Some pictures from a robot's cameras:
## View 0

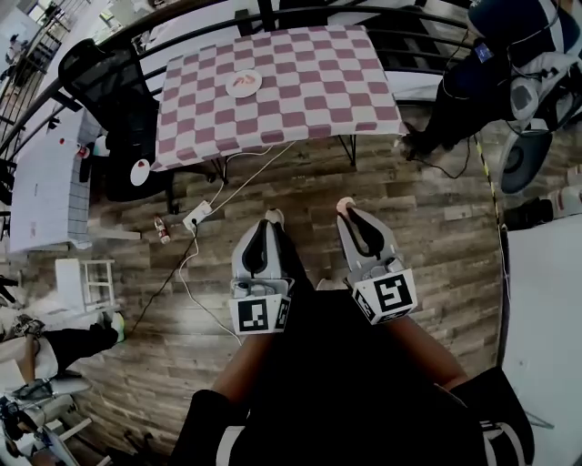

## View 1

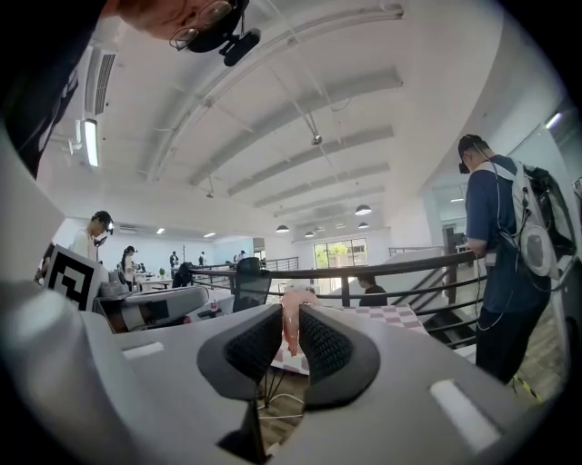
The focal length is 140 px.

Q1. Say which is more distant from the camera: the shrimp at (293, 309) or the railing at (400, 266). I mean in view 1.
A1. The railing

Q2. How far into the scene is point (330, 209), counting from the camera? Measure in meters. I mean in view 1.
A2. Roughly 5.98 m

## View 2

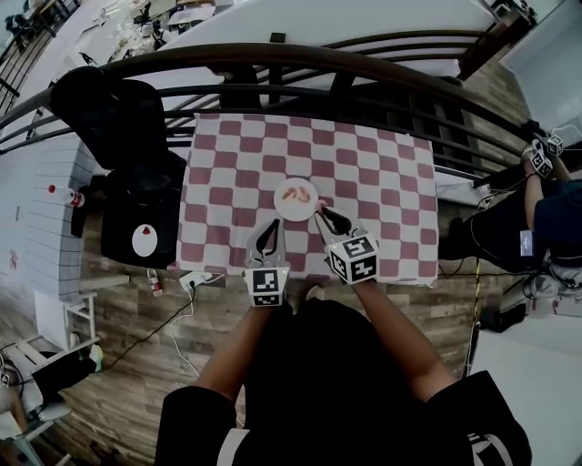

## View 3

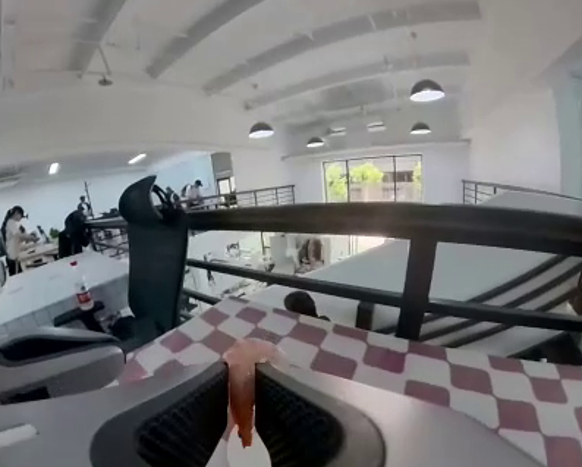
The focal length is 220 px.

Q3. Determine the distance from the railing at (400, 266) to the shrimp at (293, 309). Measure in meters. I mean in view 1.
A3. Roughly 1.07 m

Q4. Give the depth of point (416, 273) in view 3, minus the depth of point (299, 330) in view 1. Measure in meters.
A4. 0.40 m

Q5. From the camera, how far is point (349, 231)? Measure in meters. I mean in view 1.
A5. Roughly 5.89 m

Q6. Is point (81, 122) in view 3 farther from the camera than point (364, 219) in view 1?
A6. Nope

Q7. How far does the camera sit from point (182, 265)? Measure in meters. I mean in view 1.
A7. Roughly 2.17 m

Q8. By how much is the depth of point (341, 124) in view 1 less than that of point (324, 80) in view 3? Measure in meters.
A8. 1.95 m

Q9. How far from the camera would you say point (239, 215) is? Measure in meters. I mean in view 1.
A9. Roughly 5.10 m

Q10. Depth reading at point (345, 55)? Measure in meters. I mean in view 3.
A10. Roughly 3.61 m

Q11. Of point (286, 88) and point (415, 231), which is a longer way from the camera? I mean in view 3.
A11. Point (286, 88)

